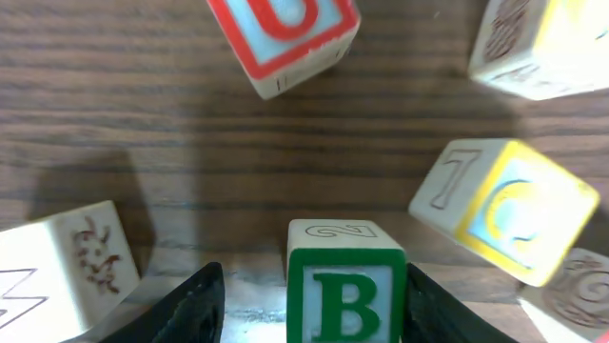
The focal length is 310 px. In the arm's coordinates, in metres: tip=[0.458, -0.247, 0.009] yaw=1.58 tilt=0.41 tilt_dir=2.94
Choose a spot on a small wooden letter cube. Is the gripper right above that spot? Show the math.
Small wooden letter cube: pixel (68, 272)
Going straight down, the gripper lands at: (303, 281)
Error right in the image ≈ -0.059 m
Error up in the image ≈ 0.011 m
Image right, in the arm's axes = (cos(yaw), sin(yaw)) = (cos(1.58), sin(1.58)) = (-0.009, 1.000)
Image up, in the arm's axes = (-sin(yaw), cos(yaw)) = (-1.000, -0.009)
Move = error right * image right + error up * image up = -0.059 * (-0.009, 1.000) + 0.011 * (-1.000, -0.009) = (-0.010, -0.059) m
Target = tip + move = (0.458, -0.247) + (-0.010, -0.059) = (0.448, -0.306) m
Distance to move = sqrt((-0.010)^2 + (-0.059)^2) = 0.060 m
Lined up (within 0.02 m)? 0.060 >= 0.02, so no
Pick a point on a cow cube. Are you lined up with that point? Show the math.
Cow cube: pixel (540, 55)
Going straight down, the gripper lands at: (303, 281)
Error right in the image ≈ 0.059 m
Error up in the image ≈ 0.064 m
Image right, in the arm's axes = (cos(yaw), sin(yaw)) = (cos(1.58), sin(1.58)) = (-0.009, 1.000)
Image up, in the arm's axes = (-sin(yaw), cos(yaw)) = (-1.000, -0.009)
Move = error right * image right + error up * image up = 0.059 * (-0.009, 1.000) + 0.064 * (-1.000, -0.009) = (-0.065, 0.058) m
Target = tip + move = (0.458, -0.247) + (-0.065, 0.058) = (0.393, -0.189) m
Distance to move = sqrt((-0.065)^2 + 0.058^2) = 0.087 m
Lined up (within 0.02 m)? 0.087 >= 0.02, so no
